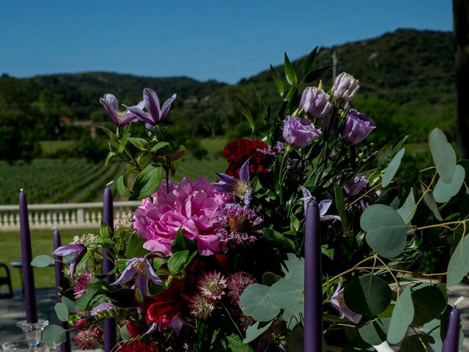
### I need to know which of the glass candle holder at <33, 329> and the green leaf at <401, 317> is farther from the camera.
The glass candle holder

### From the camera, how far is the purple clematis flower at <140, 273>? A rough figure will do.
1.2 m

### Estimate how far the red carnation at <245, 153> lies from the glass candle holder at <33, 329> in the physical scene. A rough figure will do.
0.5 m

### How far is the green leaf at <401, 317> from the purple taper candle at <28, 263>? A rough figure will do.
0.7 m

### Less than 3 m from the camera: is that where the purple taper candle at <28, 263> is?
Yes

